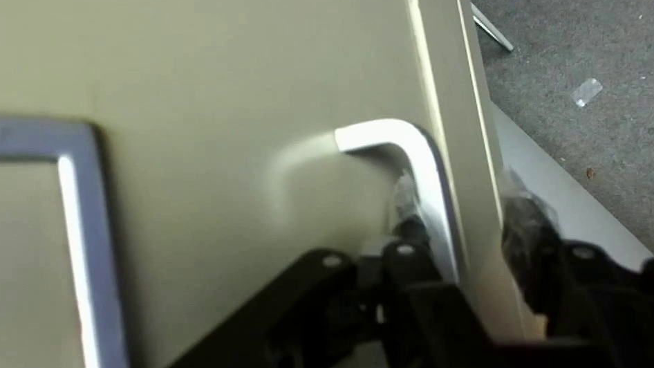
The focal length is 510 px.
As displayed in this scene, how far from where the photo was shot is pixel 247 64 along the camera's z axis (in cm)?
14.3

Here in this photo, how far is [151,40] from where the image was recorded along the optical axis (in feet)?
0.390

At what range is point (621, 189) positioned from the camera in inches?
46.71

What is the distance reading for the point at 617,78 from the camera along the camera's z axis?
1.192 metres

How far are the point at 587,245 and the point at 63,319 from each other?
0.118m

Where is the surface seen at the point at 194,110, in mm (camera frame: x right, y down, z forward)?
(-32, -18, 125)

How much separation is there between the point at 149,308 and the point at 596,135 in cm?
132.4

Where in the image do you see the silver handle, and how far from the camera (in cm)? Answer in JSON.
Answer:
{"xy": [431, 188], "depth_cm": 15.0}

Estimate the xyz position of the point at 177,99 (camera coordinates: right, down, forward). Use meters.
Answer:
(-0.035, -0.020, 0.122)

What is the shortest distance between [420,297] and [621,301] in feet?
0.131

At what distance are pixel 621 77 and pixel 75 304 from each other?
4.467 ft

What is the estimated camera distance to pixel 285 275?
0.379ft

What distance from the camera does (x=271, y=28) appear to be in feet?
0.507

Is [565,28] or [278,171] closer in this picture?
[278,171]

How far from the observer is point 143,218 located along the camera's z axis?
10.9cm

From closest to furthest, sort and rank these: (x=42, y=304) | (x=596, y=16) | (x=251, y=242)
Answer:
1. (x=42, y=304)
2. (x=251, y=242)
3. (x=596, y=16)

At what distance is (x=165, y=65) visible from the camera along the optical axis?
0.121 meters

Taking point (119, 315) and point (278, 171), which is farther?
point (278, 171)
